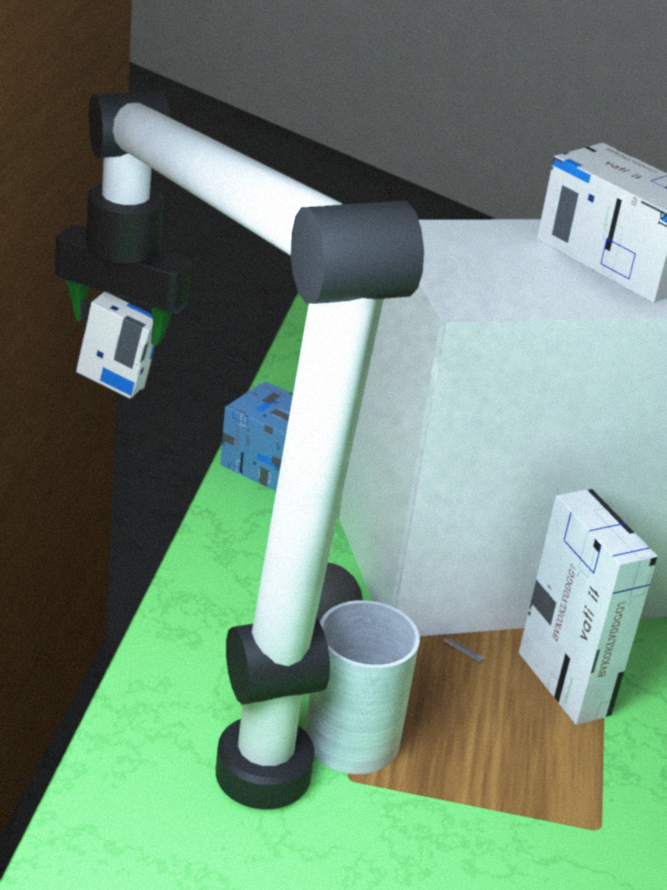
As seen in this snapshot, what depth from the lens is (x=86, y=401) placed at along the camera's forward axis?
2.199m

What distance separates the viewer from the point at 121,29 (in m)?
1.997

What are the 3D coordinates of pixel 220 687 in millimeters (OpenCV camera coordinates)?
(-96, 206, 1310)

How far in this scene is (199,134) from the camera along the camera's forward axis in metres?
1.220

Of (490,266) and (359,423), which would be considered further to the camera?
(359,423)

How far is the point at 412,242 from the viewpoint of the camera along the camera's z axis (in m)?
0.907

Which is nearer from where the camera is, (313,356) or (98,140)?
(313,356)

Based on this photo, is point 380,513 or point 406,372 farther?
point 380,513

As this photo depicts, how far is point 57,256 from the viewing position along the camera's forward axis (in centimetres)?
150.0

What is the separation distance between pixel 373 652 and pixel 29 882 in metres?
0.330

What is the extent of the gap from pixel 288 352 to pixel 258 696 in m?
0.715

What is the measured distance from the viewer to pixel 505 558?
1.364 m

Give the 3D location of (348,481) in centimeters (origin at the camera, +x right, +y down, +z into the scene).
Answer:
(1.5, 3.6, 148.9)

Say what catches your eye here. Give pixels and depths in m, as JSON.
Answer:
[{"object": "box", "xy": [586, 605], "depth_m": 1.275}]

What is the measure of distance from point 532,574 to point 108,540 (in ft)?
4.077

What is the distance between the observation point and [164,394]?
10.719ft

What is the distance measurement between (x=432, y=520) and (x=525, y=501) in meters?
0.084

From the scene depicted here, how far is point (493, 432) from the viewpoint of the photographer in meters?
1.280
